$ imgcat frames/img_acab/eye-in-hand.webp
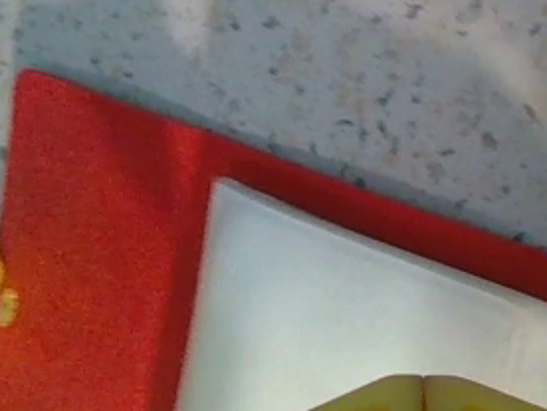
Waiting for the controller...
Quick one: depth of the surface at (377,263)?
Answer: Around 11.5 centimetres.
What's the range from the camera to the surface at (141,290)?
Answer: Around 16.1 centimetres.
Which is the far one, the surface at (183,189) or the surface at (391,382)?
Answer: The surface at (183,189).
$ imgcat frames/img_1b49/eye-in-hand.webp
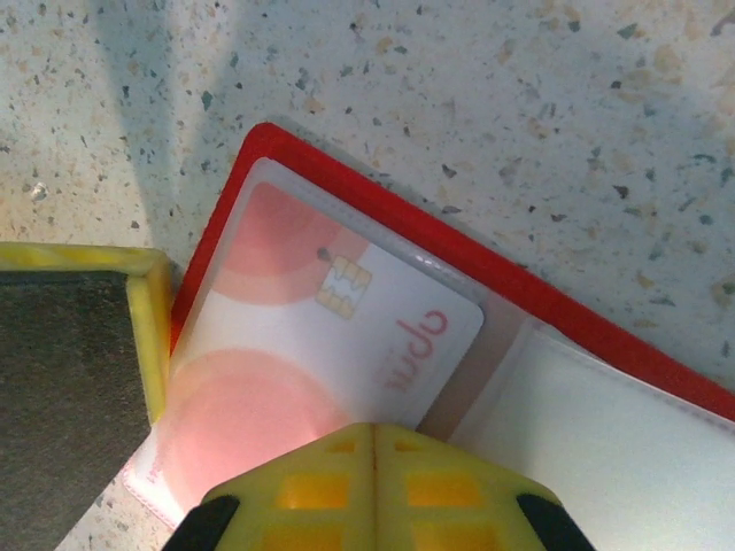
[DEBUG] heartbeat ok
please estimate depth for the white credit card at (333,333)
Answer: Around 9.8 centimetres.
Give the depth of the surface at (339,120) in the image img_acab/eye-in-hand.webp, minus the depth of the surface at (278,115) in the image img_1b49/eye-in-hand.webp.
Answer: 2.5 centimetres.
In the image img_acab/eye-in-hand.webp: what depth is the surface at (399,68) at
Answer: Around 11.9 centimetres.
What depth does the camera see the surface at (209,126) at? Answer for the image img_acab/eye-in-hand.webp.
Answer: Around 14.9 centimetres.
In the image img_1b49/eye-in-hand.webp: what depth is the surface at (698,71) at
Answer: Around 7.2 centimetres.
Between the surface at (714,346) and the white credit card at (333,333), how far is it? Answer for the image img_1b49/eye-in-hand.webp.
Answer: Around 7.0 centimetres.
